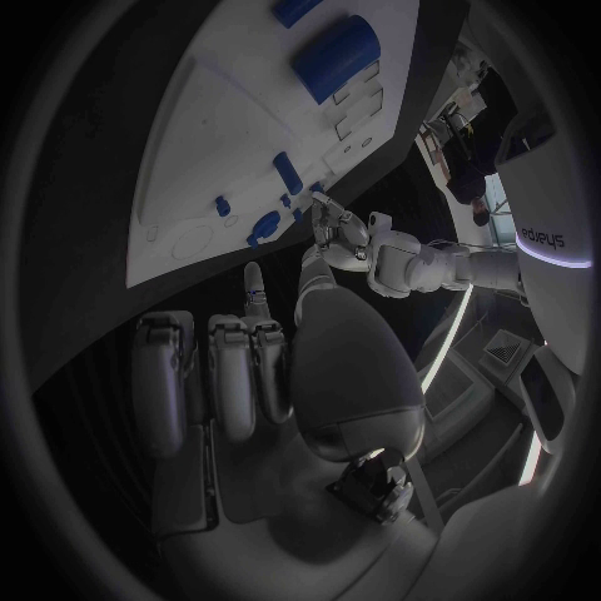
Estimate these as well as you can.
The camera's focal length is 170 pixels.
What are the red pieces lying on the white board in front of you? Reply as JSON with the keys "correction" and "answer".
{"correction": "The pieces on the white board are blue, not red.", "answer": "They are blue parts, some of them cylindrical."}
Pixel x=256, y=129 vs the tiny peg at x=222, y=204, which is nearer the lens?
pixel x=256, y=129
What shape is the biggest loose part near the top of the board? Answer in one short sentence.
It is roughly a cylinder.
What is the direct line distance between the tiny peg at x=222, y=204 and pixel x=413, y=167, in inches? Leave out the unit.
77.4
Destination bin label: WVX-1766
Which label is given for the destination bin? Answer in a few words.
Bin label WVX-1766
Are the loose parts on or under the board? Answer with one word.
On
